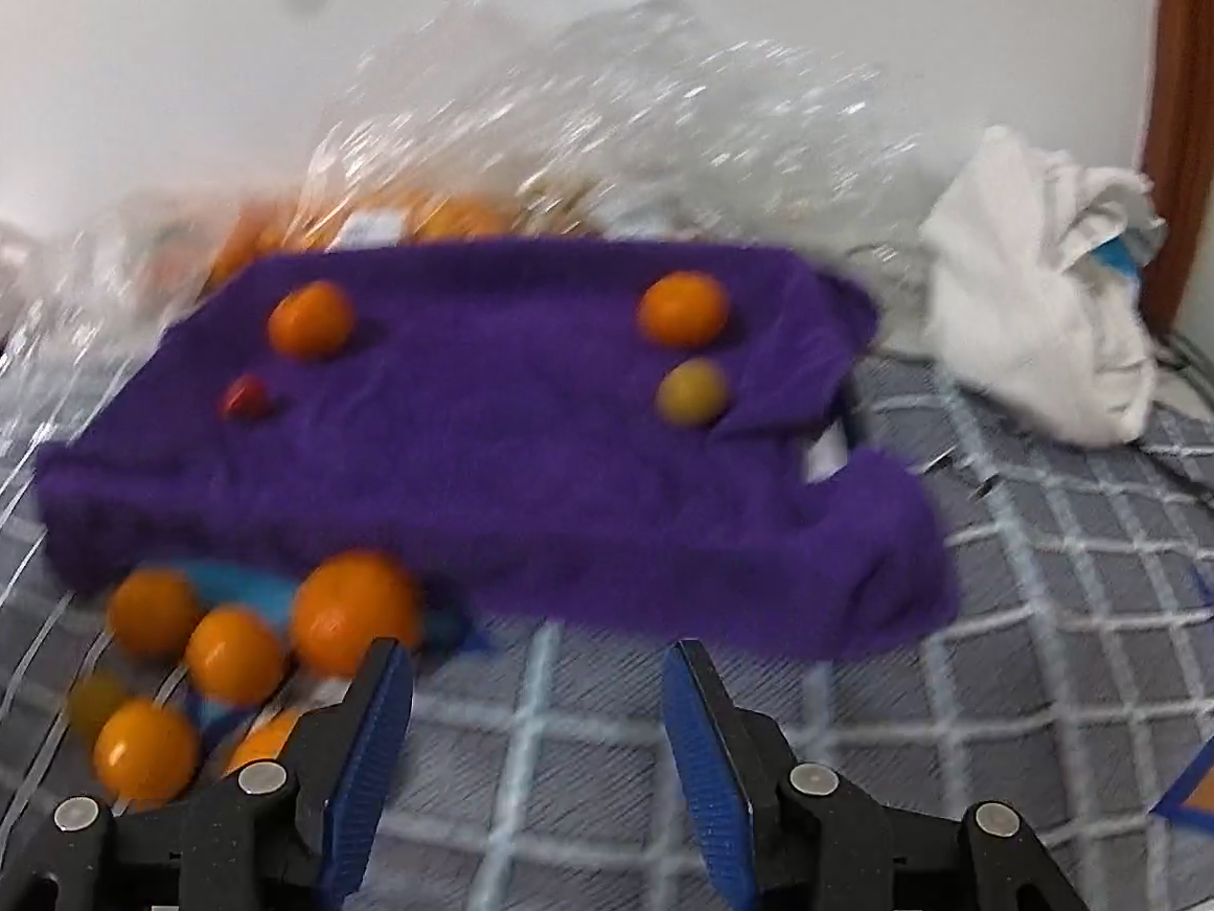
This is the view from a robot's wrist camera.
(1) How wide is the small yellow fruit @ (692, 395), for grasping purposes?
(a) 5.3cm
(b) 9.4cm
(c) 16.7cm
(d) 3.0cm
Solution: d
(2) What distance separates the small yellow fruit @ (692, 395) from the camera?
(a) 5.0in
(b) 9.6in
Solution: b
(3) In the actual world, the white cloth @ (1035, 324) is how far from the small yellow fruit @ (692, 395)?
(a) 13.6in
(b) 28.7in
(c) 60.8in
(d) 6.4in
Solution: d
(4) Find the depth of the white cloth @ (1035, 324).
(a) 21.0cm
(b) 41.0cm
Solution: a
